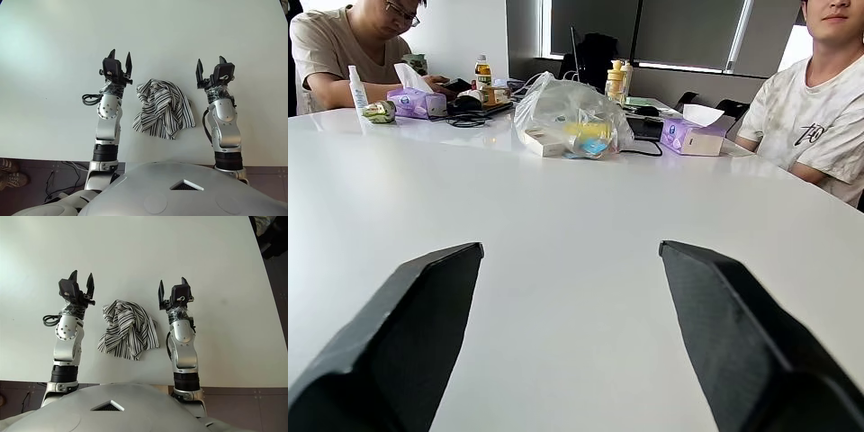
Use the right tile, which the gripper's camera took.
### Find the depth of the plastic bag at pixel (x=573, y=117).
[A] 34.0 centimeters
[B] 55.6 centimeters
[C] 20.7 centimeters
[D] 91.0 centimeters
[B]

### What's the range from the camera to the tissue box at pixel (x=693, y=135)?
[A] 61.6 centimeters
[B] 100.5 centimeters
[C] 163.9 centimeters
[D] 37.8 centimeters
[A]

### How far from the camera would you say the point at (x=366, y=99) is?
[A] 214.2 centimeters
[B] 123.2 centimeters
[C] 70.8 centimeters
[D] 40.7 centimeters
[C]

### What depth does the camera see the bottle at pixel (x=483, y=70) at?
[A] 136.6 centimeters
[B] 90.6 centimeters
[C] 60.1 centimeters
[B]

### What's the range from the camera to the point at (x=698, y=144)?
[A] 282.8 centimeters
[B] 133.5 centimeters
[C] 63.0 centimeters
[C]

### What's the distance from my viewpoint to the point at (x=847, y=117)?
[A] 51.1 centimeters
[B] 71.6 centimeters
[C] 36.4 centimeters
[B]

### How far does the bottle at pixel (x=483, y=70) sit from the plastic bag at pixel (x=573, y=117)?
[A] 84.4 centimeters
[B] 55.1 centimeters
[B]

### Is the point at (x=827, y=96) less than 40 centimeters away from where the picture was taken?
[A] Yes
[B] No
[B]

